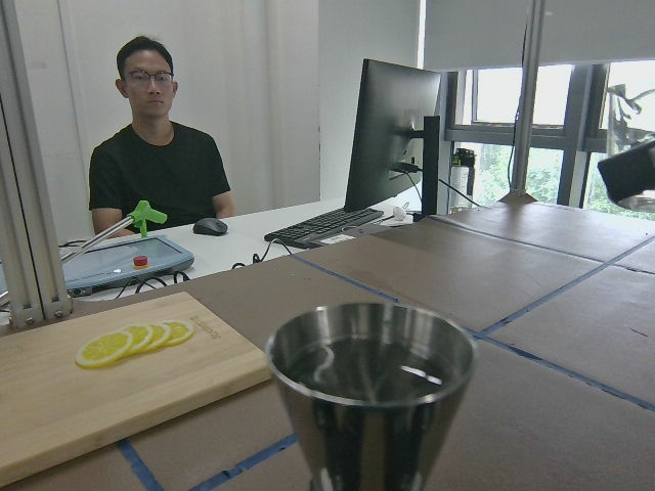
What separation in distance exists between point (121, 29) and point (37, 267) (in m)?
2.169

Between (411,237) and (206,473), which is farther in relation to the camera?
(411,237)

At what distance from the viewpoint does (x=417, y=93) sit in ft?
3.881

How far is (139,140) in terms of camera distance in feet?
5.451

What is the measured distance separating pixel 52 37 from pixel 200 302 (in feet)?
6.875

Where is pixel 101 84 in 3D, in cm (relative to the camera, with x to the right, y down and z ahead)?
(-111.0, -80.4, 232.9)

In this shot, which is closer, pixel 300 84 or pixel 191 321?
pixel 191 321

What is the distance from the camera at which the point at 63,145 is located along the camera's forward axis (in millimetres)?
2286

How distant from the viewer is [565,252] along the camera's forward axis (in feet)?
2.934

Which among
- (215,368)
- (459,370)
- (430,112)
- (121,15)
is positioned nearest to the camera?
(459,370)

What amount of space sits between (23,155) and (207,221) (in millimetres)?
845

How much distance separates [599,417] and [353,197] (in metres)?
0.688

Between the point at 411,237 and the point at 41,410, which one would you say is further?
the point at 411,237

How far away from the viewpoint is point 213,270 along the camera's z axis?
3.567 ft

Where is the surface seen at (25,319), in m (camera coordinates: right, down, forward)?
(-0.373, 0.088, 0.584)

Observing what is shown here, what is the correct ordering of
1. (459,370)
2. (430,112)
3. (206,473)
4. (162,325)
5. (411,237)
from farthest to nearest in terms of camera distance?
(430,112)
(411,237)
(162,325)
(206,473)
(459,370)

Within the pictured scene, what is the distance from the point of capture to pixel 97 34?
2.265 m

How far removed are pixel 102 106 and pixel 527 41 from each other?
1.996m

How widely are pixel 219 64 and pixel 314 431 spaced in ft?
9.388

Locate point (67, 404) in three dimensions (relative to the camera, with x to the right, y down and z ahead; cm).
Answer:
(-23.3, 14.0, 42.3)

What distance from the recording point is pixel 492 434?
0.414 m

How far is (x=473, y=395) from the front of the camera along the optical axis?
46.7 cm

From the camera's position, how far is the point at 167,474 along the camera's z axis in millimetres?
368
